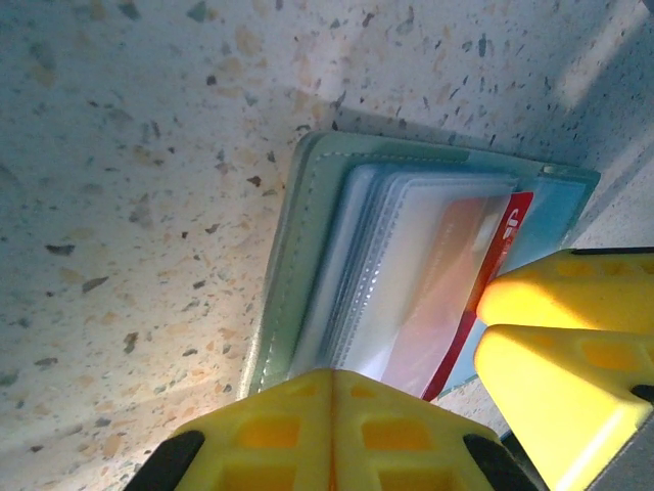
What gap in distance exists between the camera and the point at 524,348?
0.098m

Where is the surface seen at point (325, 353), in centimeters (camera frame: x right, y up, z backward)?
(0.0, -2.4, -8.8)

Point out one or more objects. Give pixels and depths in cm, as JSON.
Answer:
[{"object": "card holder", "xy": [281, 268], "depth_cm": 7.2}, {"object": "speckled bench", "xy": [133, 153], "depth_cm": 5.5}]

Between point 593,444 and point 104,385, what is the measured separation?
0.100m

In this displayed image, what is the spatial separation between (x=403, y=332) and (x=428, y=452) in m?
0.048

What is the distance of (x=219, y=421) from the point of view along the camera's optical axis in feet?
0.218

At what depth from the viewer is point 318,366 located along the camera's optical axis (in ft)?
0.292

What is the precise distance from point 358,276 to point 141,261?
0.131 ft

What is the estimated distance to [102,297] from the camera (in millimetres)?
62

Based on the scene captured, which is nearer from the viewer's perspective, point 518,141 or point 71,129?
point 71,129

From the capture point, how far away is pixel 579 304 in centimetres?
12.4

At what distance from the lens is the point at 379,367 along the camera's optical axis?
4.18 inches

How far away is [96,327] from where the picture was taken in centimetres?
6.4

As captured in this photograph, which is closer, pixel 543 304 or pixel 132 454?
pixel 132 454

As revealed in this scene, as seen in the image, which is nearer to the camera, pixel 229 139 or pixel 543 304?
pixel 229 139

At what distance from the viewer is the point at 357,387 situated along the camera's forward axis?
0.080 m

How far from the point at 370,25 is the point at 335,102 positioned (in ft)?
0.048

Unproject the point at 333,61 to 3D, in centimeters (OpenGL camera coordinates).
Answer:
(0.1, 3.2, -6.9)
